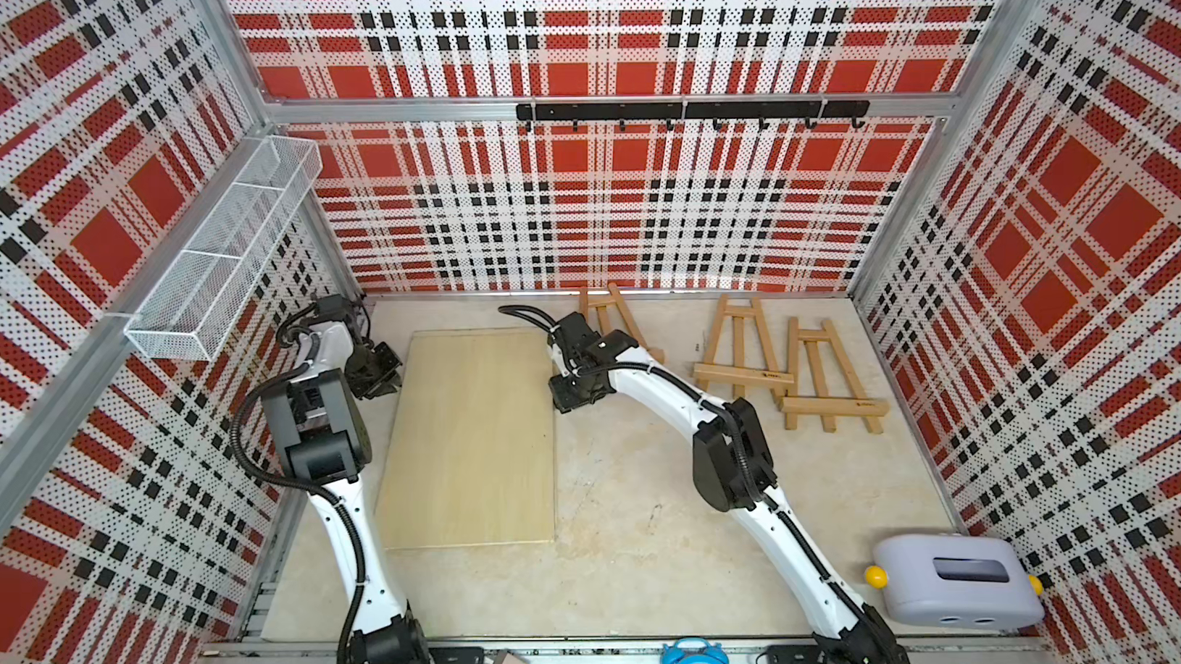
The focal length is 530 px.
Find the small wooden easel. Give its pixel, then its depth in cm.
(874, 410), 98.8 cm
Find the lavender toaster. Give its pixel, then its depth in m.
(935, 581), 0.744 m
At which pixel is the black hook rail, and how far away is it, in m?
(812, 113), 0.900 m
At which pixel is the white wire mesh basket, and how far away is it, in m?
(185, 313), 0.695 m
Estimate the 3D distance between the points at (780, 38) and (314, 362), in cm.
84.6
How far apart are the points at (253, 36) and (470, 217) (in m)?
0.454
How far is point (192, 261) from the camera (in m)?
0.713
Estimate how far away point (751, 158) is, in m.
1.017
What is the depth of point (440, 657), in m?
0.762
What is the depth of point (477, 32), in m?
0.833
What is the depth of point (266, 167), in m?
0.930
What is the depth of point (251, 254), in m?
0.720
